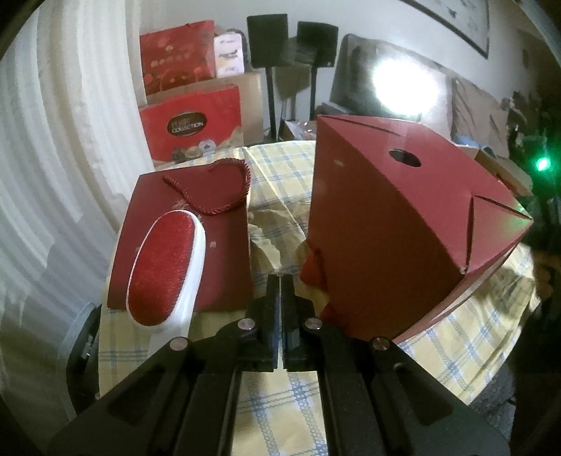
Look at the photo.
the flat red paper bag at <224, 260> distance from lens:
179 mm
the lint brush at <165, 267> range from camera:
144 mm
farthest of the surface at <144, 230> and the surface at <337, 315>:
the surface at <144, 230>
